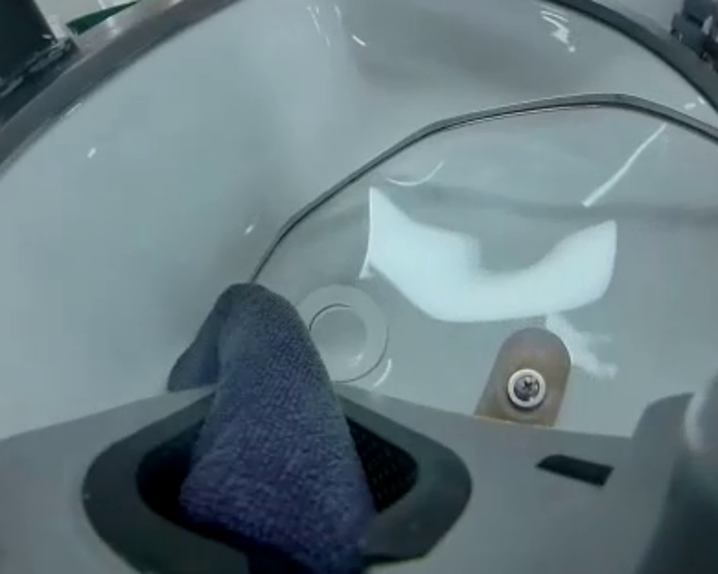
Less than 9.1 cm between the lens and the spot at column 505, row 173?
no
Which sits closer to the camera, the spot at column 172, row 13 or the spot at column 229, row 0, in this frame?
the spot at column 172, row 13
At what distance from the camera does the spot at column 284, row 103 appear? Give it in centimeters. Roughly is fine.
around 15 cm
how far away is the spot at column 356, row 297 from the camera in this shot
Give it in centimeters. Roughly is fine.
around 19 cm
Find the depth of the spot at column 280, row 278. Give it in centimeters. Roughly is fine.
around 18 cm
